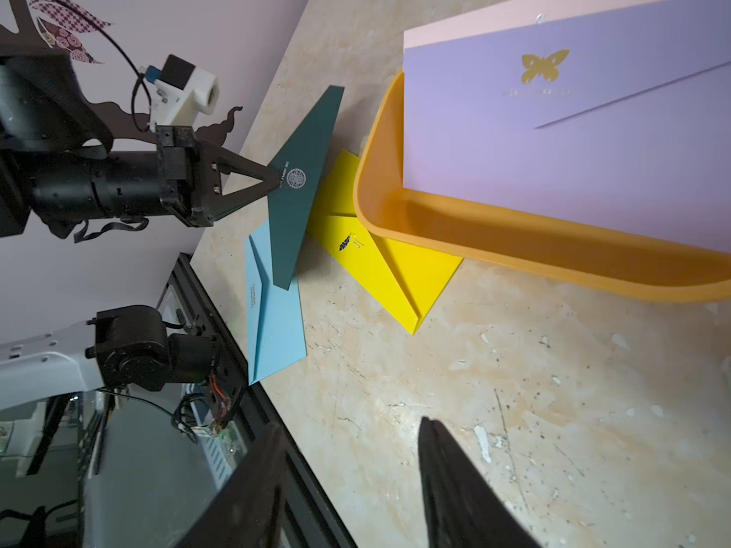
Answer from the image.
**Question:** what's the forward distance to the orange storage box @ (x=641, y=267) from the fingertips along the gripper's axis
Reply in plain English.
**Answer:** The fingertips would draw even with the orange storage box @ (x=641, y=267) after a forward move of 4.0 inches.

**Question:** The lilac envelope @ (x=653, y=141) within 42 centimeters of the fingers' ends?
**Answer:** yes

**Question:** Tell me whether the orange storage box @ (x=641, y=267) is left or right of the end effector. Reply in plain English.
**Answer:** With respect to the fingers, the orange storage box @ (x=641, y=267) is located on the right.

